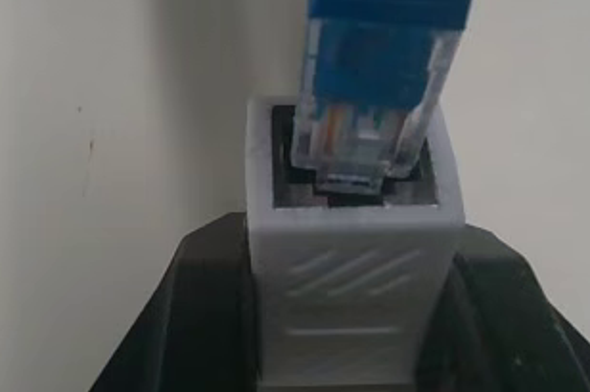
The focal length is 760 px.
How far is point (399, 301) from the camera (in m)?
0.080
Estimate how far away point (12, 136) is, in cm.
11.7
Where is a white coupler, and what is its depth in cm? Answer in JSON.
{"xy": [355, 262], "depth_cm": 7.6}
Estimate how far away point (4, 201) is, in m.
0.111
